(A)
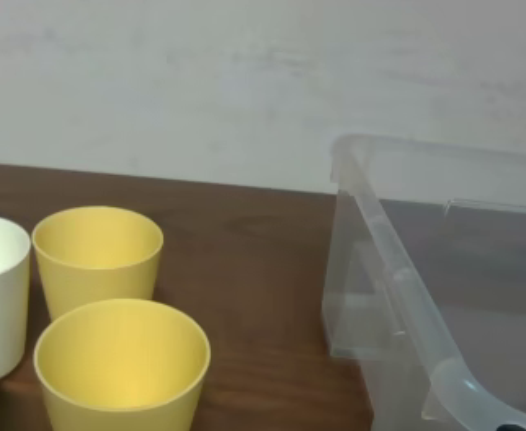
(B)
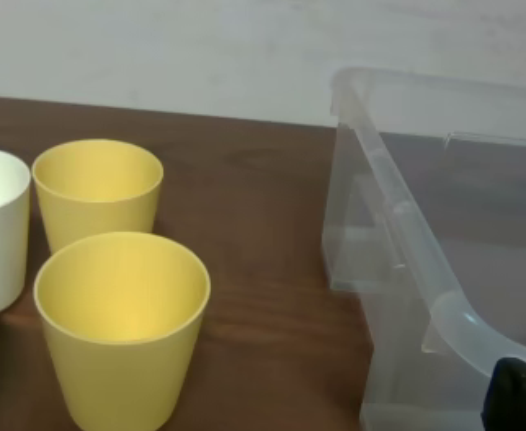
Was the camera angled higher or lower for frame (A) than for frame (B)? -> higher
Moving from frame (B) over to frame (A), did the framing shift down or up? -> up
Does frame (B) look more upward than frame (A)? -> no
